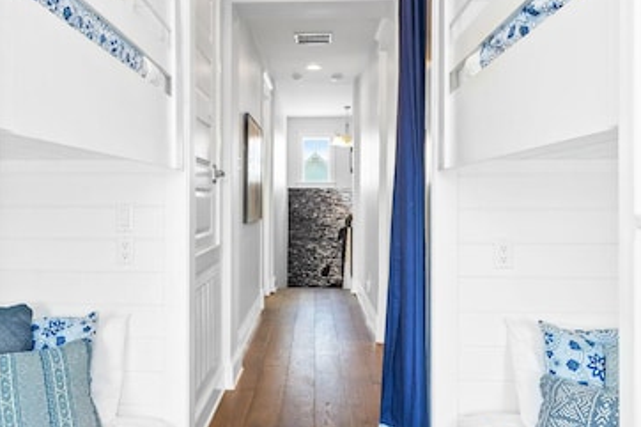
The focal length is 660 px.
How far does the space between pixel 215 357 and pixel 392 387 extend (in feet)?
5.09

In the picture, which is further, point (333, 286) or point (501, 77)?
point (333, 286)

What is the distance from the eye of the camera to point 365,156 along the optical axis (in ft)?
22.0

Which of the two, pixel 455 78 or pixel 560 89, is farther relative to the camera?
pixel 455 78

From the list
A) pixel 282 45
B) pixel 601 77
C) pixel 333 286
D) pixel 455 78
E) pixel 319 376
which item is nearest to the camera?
pixel 601 77

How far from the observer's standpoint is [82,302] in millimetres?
2406

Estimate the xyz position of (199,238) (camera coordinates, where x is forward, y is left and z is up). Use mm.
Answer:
(3330, 621, -125)

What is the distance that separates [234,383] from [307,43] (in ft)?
9.60

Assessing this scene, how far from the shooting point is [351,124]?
9.13m

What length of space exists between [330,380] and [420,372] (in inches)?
72.0

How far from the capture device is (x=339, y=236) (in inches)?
344

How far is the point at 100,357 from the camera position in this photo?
222 centimetres

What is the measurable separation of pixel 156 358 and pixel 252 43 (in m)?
3.42

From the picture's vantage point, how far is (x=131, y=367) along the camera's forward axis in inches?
95.4

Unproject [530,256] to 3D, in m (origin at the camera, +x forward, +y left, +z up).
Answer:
(2.43, -0.75, -0.15)

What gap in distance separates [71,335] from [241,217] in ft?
8.57

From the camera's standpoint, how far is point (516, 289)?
2428mm

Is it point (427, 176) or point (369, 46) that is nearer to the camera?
point (427, 176)

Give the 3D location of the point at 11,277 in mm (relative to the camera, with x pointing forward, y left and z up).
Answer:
(2399, 1154, -238)

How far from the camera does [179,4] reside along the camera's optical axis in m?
2.37

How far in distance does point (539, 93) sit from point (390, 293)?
1.29 metres

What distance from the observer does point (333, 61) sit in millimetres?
6404

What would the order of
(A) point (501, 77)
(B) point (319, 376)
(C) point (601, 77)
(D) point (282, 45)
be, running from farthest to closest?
(D) point (282, 45)
(B) point (319, 376)
(A) point (501, 77)
(C) point (601, 77)
